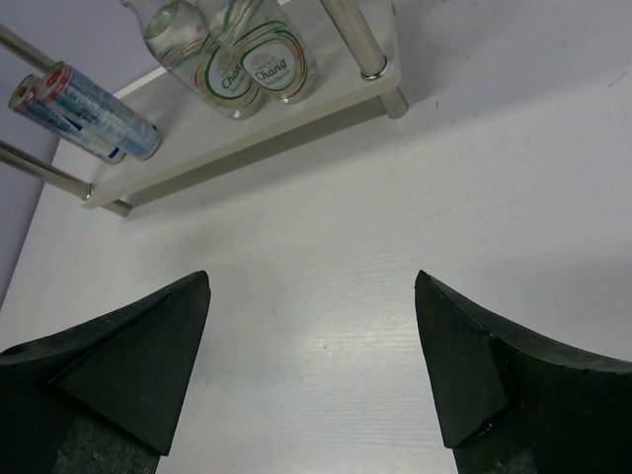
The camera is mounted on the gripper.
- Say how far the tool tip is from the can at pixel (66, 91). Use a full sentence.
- Measured at the fingertips, my distance to the can at pixel (66, 91) is 42.9 centimeters.
